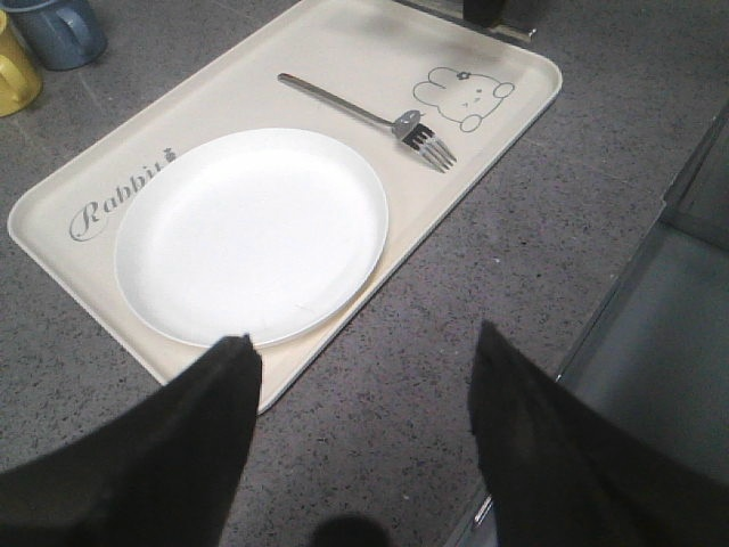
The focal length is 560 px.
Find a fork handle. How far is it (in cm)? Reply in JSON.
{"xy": [287, 79], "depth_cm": 49.2}
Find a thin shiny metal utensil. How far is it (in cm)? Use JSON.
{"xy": [406, 128], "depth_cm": 42.6}
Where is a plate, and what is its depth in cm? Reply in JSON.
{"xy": [256, 234], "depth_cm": 39.0}
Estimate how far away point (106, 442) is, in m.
0.08
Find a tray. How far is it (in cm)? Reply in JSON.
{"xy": [383, 54], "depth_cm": 50.2}
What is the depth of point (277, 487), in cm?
29.6
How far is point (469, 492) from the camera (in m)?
0.28
